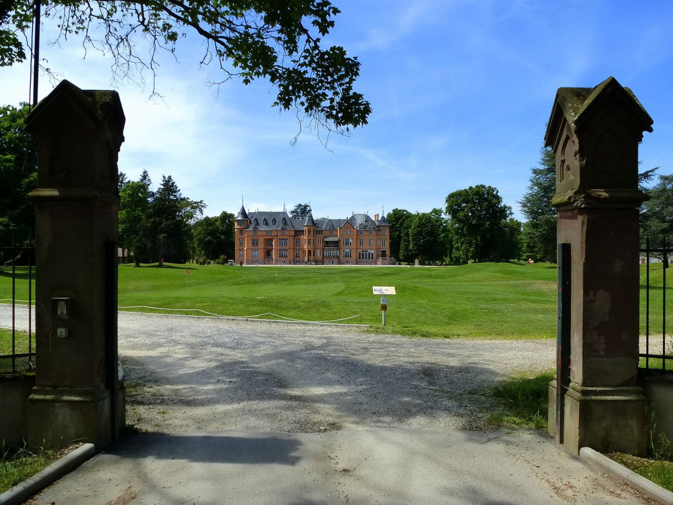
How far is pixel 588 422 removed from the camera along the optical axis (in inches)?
183

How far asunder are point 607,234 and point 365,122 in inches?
228

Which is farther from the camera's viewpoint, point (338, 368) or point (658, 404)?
point (338, 368)

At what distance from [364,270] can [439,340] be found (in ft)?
161

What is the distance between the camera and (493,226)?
73500mm

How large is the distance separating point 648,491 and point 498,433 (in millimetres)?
1615

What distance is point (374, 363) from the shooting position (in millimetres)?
9117

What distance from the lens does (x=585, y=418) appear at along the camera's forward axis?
15.3 ft

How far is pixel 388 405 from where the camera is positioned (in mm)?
6305

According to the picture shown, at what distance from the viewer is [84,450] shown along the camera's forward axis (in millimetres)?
4445

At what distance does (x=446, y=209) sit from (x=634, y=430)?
73889 millimetres

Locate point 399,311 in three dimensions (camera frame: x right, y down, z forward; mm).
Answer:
(2780, 2630, 18969)

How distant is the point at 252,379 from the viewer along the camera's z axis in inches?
307

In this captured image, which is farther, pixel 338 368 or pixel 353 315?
pixel 353 315

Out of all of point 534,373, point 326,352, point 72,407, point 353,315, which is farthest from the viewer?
point 353,315

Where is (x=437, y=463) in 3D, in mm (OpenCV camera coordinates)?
(1031, 2144, 4344)

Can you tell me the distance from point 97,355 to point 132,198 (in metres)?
77.6

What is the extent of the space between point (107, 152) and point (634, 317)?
6281 mm

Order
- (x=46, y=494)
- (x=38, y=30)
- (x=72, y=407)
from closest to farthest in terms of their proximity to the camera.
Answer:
(x=46, y=494)
(x=72, y=407)
(x=38, y=30)

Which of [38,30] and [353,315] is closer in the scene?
[38,30]

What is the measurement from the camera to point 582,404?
466cm

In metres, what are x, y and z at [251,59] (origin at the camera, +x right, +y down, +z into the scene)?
(-1.79, -4.06, 9.00)

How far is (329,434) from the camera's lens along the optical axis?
511 cm
